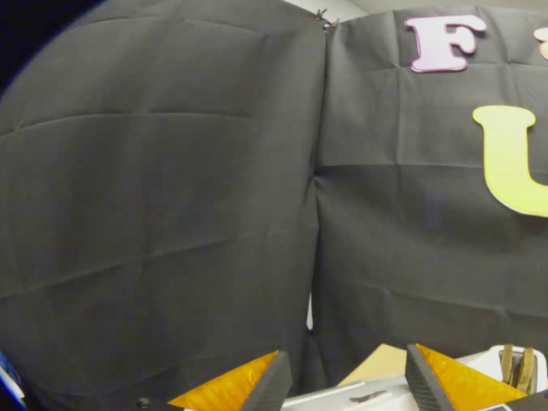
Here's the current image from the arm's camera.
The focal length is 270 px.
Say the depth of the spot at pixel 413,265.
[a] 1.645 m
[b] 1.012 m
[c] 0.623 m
c

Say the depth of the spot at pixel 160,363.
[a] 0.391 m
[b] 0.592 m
b

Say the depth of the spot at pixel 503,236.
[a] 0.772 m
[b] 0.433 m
b

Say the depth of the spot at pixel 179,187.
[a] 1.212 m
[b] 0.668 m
b

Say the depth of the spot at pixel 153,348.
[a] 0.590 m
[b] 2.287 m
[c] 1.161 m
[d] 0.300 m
a

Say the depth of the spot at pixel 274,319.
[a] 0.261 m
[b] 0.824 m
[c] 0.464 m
b

